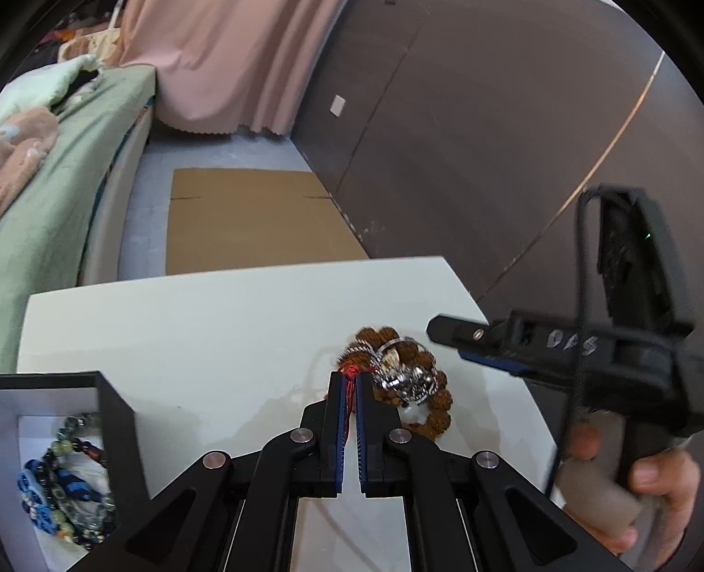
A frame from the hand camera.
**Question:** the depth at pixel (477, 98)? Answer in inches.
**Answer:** Pixel (477, 98) has a depth from the camera of 22.6 in.

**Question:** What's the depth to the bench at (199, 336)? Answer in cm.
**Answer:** The range from the camera to the bench at (199, 336) is 16.5 cm.

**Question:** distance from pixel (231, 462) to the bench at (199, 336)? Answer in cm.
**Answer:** The straight-line distance between pixel (231, 462) and the bench at (199, 336) is 12.3 cm.

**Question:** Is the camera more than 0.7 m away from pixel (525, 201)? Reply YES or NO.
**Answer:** NO

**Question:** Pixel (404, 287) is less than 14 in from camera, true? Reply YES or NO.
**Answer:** YES

